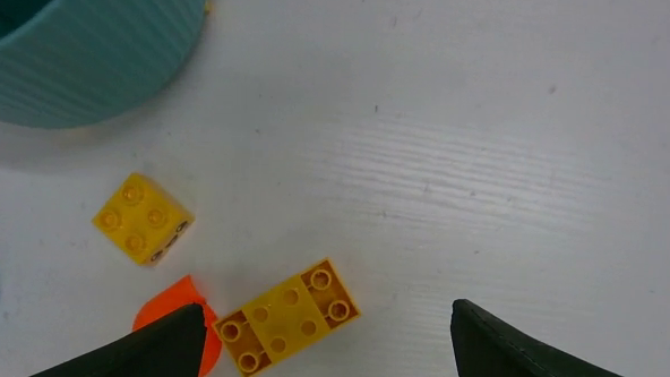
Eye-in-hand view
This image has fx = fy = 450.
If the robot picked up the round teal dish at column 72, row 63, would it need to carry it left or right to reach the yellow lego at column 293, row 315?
right
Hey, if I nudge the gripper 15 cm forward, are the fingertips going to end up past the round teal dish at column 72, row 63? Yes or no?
yes
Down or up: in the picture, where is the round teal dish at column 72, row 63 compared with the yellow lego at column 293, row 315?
up
